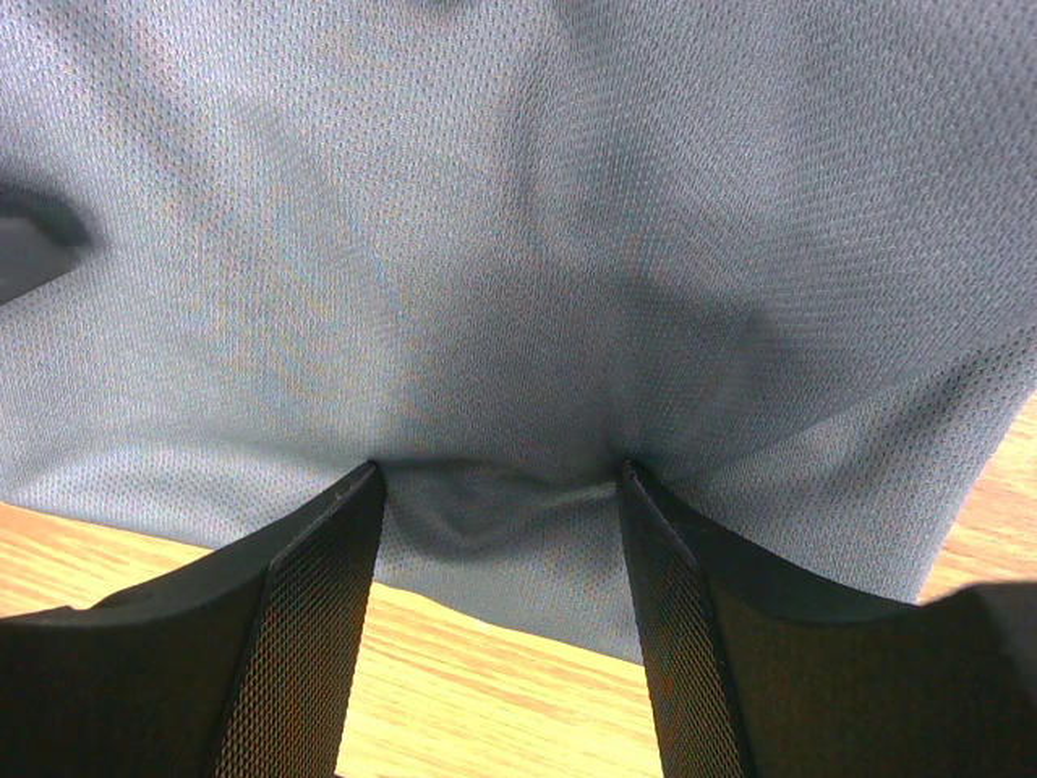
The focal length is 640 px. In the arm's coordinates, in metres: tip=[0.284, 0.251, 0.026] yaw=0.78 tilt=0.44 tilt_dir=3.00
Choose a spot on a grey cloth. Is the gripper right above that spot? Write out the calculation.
Grey cloth: at (495, 250)
Where the gripper would land: (497, 476)
Offset right in the picture ≈ 0.003 m
Offset up in the picture ≈ 0.056 m
Picture right, in the arm's axes = (cos(yaw), sin(yaw)) = (cos(0.78), sin(0.78)) = (0.711, 0.703)
Picture up, in the arm's axes = (-sin(yaw), cos(yaw)) = (-0.703, 0.711)
Move = offset right · picture right + offset up · picture up = 0.003 · (0.711, 0.703) + 0.056 · (-0.703, 0.711) = (-0.037, 0.042) m
Target = tip + move = (0.284, 0.251) + (-0.037, 0.042) = (0.247, 0.293) m
Distance to move = √((-0.037)² + 0.042²) = 0.056 m
Lined up (within 0.02 m)? 0.056 ≥ 0.02, so no
